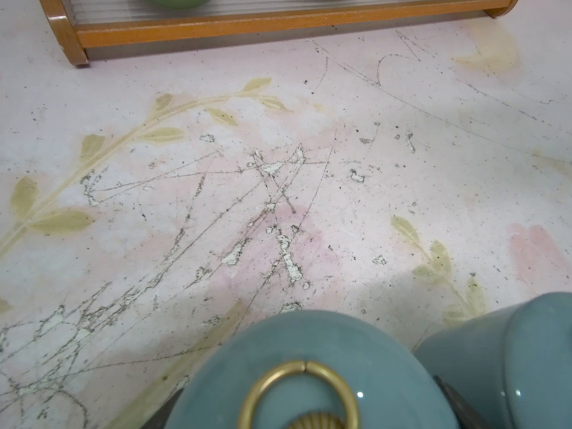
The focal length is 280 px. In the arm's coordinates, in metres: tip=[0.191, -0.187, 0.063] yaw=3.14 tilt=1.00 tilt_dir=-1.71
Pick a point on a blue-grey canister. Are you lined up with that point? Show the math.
Blue-grey canister: at (386, 390)
Where the gripper would land if lowered vertically: (312, 402)
Offset right in the image ~ 0.012 m
Offset up in the image ~ 0.002 m
Image right, in the arm's axes = (cos(yaw), sin(yaw)) = (cos(3.14), sin(3.14)) = (-1.000, 0.002)
Image up, in the arm's axes = (-sin(yaw), cos(yaw)) = (-0.002, -1.000)
Move = offset right * image right + offset up * image up = 0.012 * (-1.000, 0.002) + 0.002 * (-0.002, -1.000) = (-0.012, -0.002) m
Goal = tip + move = (0.191, -0.187) + (-0.012, -0.002) = (0.179, -0.189) m
Length of the move = sqrt((-0.012)**2 + (-0.002)**2) = 0.012 m
Lined up (within 0.02 m)? 0.012 < 0.02, so yes
